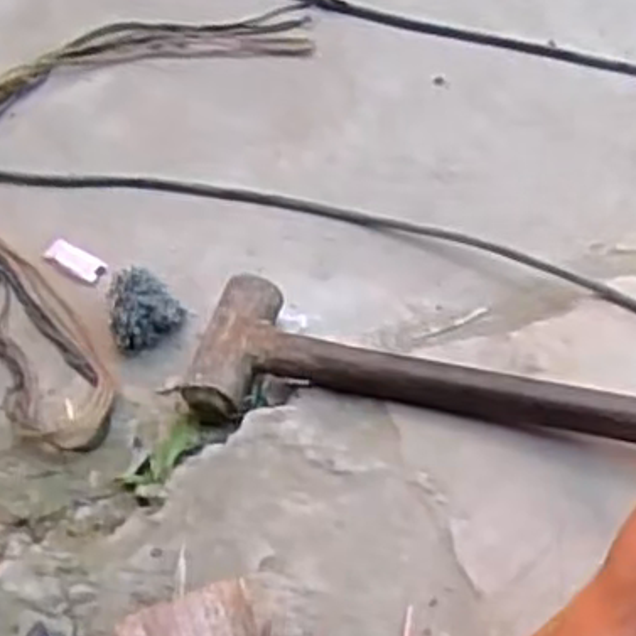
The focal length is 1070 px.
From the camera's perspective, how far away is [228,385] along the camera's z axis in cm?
66.6

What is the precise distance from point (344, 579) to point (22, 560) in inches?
7.34

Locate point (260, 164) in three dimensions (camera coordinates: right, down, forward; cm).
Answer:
(-4.4, -11.4, 81.6)

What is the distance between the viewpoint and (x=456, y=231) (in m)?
0.766

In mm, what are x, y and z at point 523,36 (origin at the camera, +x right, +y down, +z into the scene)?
(161, -221, 882)

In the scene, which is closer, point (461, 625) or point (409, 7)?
point (461, 625)

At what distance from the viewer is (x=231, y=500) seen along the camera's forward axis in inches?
24.61

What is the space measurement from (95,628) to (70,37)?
1.635ft

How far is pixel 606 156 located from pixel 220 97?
0.968 feet

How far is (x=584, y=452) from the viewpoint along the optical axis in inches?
25.15

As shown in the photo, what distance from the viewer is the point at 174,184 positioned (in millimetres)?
798

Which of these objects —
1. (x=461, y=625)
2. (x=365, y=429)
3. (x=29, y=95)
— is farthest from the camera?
(x=29, y=95)

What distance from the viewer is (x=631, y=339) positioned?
695mm

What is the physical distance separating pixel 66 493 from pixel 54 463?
2.3 centimetres

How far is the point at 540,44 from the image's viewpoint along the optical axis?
0.880 meters

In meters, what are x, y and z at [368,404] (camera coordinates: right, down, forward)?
(0.031, 0.054, 0.669)

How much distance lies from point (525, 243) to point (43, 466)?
0.365 m

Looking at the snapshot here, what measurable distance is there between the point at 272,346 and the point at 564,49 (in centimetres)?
37.3

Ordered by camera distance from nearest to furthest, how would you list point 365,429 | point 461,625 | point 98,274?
point 461,625 → point 365,429 → point 98,274

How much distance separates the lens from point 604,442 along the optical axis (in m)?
0.634

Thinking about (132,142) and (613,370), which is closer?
(613,370)

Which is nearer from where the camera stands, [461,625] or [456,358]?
[461,625]

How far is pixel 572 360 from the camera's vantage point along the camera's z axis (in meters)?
0.689
